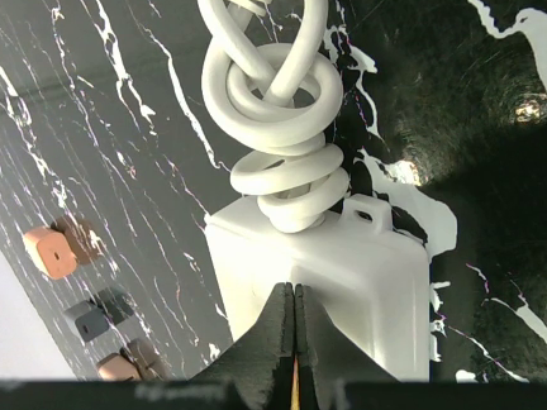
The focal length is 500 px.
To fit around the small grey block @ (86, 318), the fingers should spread 3cm.
